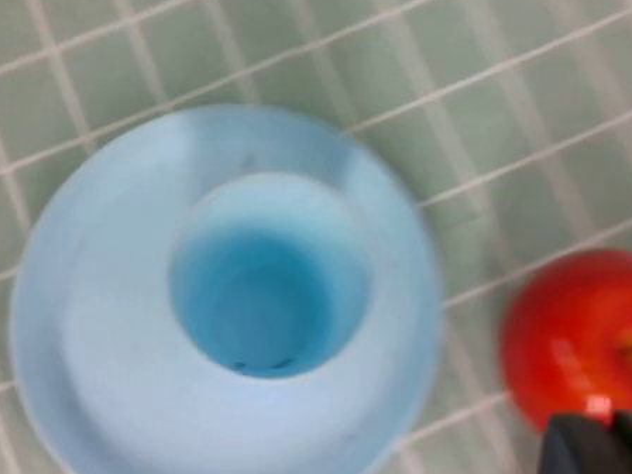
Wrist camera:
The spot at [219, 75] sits forty-five centimetres from the camera.
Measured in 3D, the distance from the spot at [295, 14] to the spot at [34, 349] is twenty-three centimetres.
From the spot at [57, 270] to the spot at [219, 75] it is fourteen centimetres.
